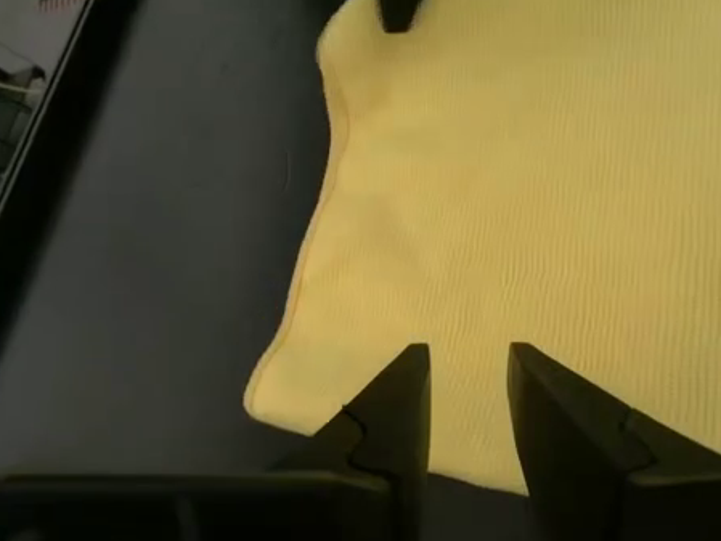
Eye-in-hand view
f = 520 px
Camera-to-pixel (366, 259) range?
20 cm
For this image, determine the depth of pixel (182, 16).
37 cm
What depth does the camera see pixel (551, 487) at?
8 cm
Depth-wise, pixel (195, 93) or pixel (166, 307): which comes first?
Pixel (166, 307)
